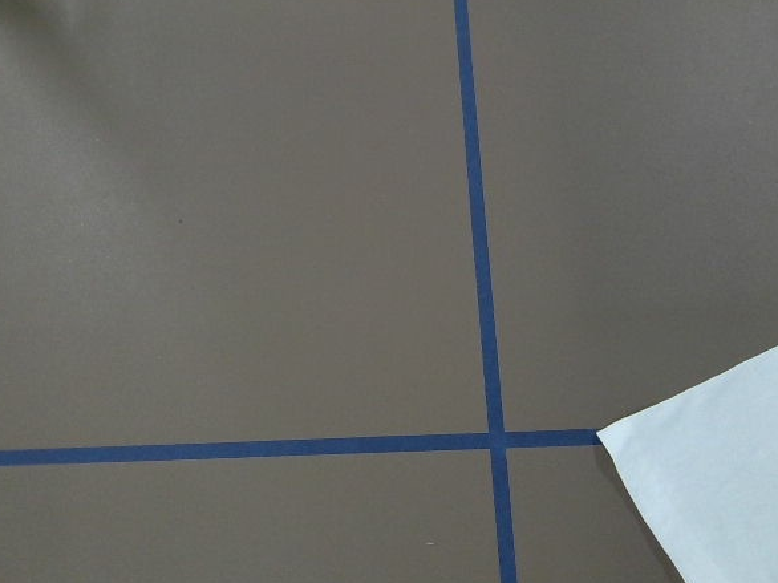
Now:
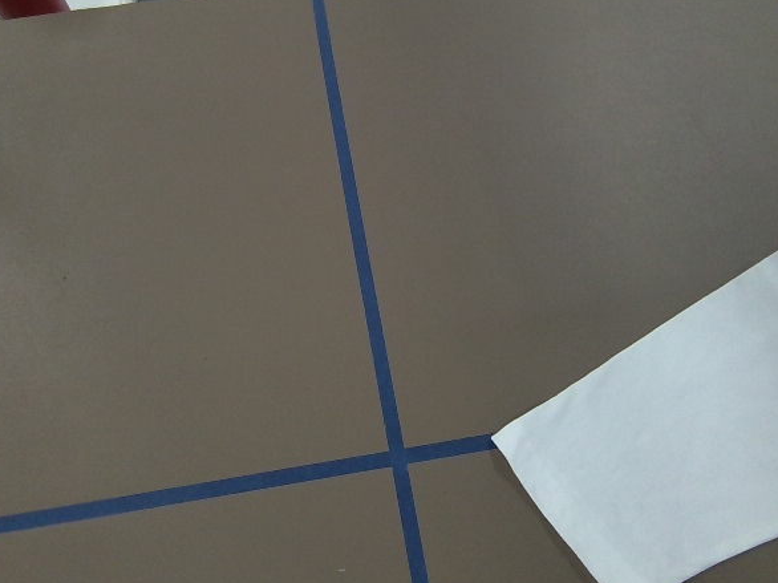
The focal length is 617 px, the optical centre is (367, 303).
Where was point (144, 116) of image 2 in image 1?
[267, 61]
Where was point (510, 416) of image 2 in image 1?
[619, 413]
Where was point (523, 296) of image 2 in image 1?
[647, 289]
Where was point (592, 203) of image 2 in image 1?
[734, 197]
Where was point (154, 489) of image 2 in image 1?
[253, 439]
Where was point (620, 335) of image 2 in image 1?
[748, 342]
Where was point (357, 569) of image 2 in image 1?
[446, 545]
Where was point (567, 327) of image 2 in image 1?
[691, 327]
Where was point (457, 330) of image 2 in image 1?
[572, 317]
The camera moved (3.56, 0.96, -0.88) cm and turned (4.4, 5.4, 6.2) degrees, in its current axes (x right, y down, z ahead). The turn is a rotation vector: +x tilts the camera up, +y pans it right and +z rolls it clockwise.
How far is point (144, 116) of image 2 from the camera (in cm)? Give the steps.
Match in image 1: (267, 61)
Lens distortion: small
Without the rotation = (267, 61) rotated by (-4.4, -5.4, -6.2) degrees = (187, 125)
Disparity in x = 187 - 144 = 43 px
Pixels from centre = 187 - 367 = -180 px
Depth = (focal length * move right - pixels from centre * move ahead) / disparity = (617 * 3.56 - (-180) * (-0.88)) / 43 = (2196.52 - 158.4) / 43 = 2038.12 / 43 = 47.4 cm
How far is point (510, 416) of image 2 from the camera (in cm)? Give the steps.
Match in image 1: (619, 413)
Lens distortion: small
Without the rotation = (619, 413) rotated by (-4.4, -5.4, -6.2) degrees = (569, 434)
Disparity in x = 569 - 510 = 59 px
Pixels from centre = 569 - 367 = 202 px
Depth = (focal length * move right - pixels from centre * move ahead) / disparity = (617 * 3.56 - 202 * (-0.88)) / 59 = (2196.52 - (-177.76)) / 59 = 2374.28 / 59 = 40.2 cm
